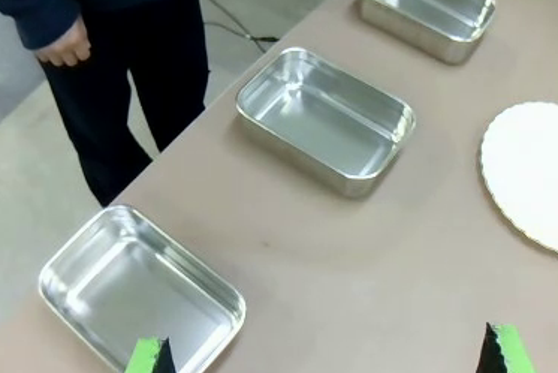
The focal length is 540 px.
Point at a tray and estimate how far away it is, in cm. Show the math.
Position in the image: (121, 283)
Opposite edges: (95, 351), (184, 250)
Size in pixels = sqrt((184 - 95)^2 + (351 - 250)^2) = 135 px
Physical size ≈ 12.8 cm
Distance = focal length * physical size / size in pixels = 540 * 12.8 / 135 = 51.2 cm
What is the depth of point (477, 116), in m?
0.667
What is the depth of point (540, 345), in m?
0.520
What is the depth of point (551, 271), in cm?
56.0
